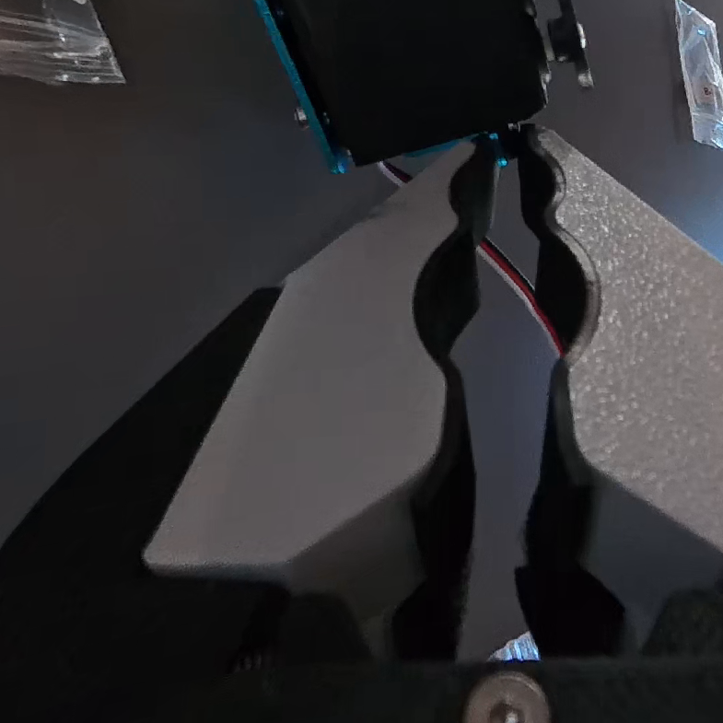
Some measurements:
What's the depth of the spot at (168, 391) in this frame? 3.5 inches
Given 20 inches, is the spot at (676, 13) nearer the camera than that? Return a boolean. true
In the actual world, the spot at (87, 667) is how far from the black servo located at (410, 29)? 3.9 inches
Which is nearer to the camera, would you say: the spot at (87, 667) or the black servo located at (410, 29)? the spot at (87, 667)
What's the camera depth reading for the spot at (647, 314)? 3.4 inches
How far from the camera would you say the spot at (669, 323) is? 3.3 inches
